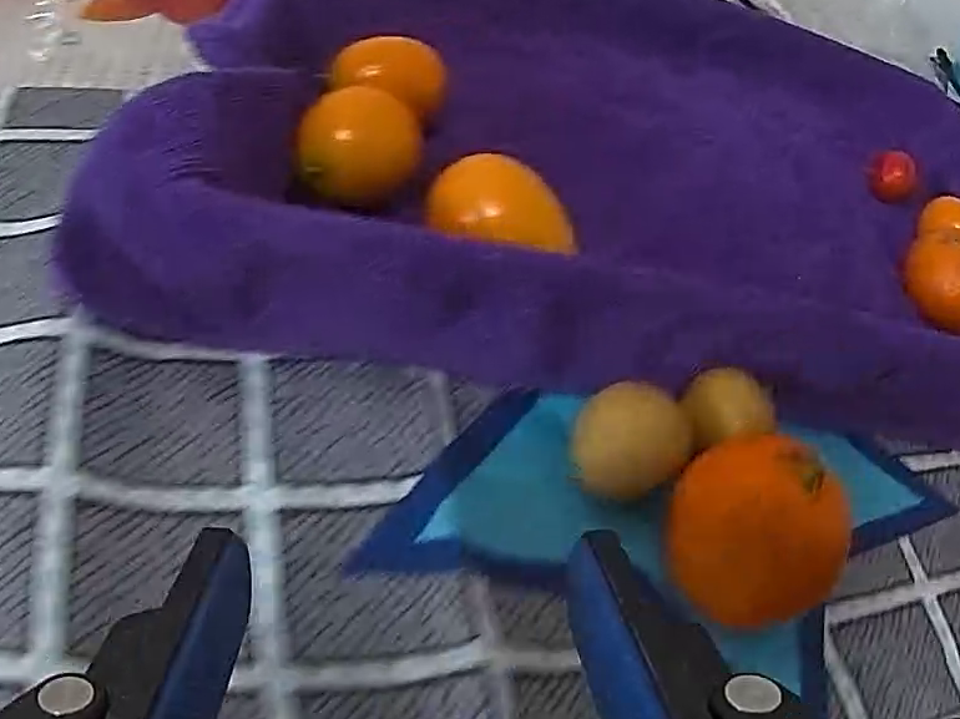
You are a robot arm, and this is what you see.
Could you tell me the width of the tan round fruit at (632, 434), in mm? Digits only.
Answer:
27
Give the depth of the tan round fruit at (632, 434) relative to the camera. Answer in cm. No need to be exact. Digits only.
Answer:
16
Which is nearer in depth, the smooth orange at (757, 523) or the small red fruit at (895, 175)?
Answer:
smooth orange
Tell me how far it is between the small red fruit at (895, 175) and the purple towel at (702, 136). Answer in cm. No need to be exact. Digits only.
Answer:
9
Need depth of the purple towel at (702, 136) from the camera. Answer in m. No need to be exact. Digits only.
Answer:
0.28
